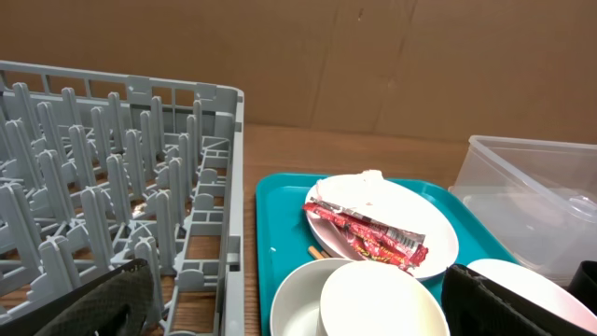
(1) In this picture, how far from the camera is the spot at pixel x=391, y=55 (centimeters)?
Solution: 58.2 centimeters
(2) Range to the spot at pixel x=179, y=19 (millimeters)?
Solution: 496 millimeters
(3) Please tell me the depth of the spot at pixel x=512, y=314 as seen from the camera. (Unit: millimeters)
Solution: 66 millimeters
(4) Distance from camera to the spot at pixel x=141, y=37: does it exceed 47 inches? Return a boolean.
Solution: false
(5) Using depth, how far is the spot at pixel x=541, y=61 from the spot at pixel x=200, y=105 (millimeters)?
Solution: 706 millimeters
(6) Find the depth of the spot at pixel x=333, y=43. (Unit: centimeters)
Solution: 55.4 centimeters
